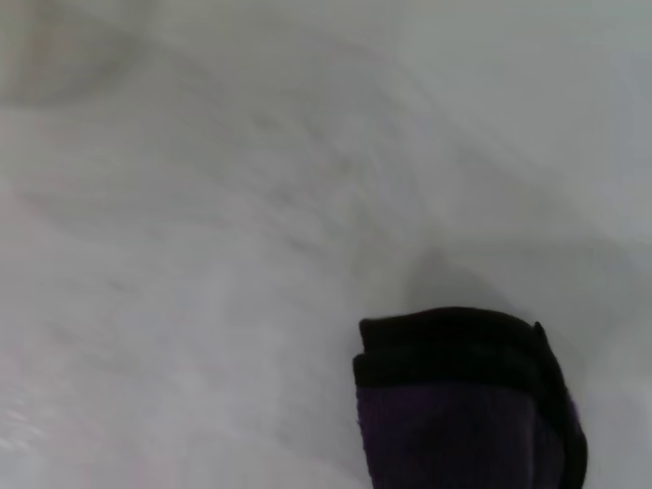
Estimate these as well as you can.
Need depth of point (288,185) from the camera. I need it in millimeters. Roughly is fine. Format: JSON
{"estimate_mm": 224}
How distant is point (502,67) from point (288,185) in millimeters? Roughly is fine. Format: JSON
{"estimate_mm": 94}
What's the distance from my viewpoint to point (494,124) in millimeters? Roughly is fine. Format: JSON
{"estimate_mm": 235}
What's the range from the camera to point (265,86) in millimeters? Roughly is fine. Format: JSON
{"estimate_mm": 227}
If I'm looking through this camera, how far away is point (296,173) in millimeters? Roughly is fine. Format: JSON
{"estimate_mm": 225}
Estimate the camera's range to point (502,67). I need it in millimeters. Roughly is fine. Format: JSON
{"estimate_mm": 238}
